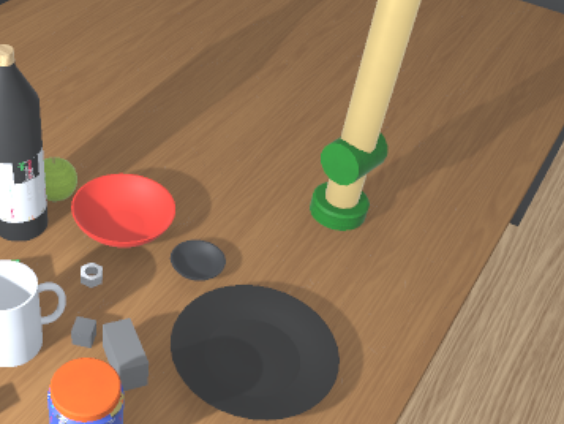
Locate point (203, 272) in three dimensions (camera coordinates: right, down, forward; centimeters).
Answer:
(-12.1, 9.3, 115.5)

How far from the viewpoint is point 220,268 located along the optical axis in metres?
1.16

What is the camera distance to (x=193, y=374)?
99.8cm

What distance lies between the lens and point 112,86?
4.916ft

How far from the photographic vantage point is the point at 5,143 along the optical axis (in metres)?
1.02

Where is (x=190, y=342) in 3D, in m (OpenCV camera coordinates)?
(-0.127, 0.181, 1.041)

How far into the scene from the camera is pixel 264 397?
100.3cm

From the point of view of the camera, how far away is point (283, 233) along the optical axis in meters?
1.26

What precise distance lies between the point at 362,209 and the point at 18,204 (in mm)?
552

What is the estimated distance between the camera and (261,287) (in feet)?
3.69

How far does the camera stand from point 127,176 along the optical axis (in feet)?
4.07

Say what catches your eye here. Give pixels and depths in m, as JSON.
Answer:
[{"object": "bottle", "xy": [11, 149], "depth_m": 1.026}, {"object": "bowl", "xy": [124, 209], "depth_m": 1.231}, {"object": "mug", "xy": [13, 326], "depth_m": 0.920}]
